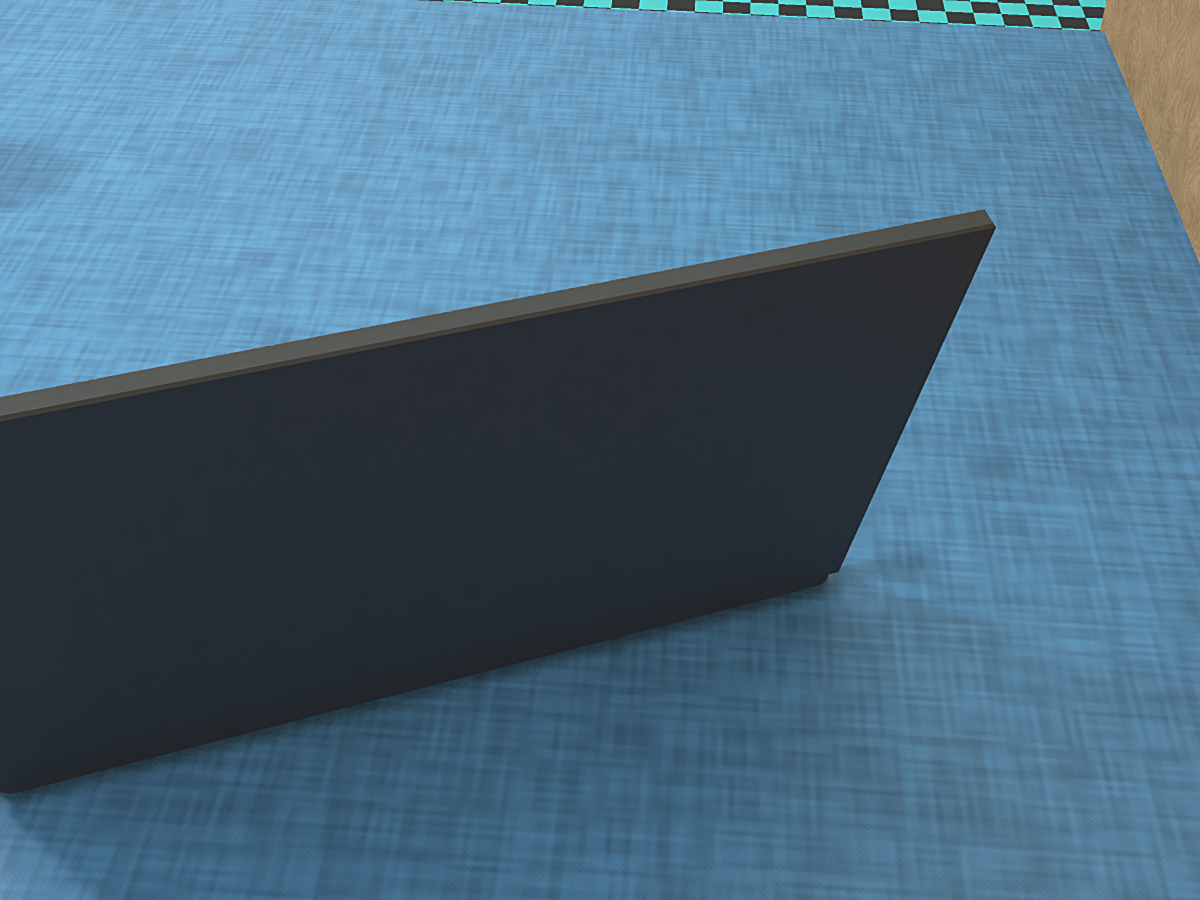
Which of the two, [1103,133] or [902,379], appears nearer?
[902,379]

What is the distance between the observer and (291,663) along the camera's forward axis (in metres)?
0.576

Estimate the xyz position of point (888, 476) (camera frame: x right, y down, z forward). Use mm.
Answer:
(131, 12, 734)

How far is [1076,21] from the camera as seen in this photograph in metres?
3.178

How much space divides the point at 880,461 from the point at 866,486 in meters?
0.016

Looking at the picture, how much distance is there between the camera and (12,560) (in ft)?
1.542

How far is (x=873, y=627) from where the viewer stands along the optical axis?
65.8 cm

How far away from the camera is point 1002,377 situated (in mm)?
795

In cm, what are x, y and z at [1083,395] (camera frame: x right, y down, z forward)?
(23.5, -2.6, 78.5)

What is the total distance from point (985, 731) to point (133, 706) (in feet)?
1.033

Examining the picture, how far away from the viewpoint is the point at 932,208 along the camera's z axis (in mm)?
922

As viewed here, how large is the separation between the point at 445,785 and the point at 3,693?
158mm

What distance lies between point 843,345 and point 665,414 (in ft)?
0.206

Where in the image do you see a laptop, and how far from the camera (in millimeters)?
[448, 491], 520 millimeters

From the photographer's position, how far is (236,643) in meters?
0.552

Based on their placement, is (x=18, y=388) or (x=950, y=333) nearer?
(x=18, y=388)

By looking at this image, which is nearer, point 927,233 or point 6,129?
point 927,233

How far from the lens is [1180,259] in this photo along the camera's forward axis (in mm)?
883
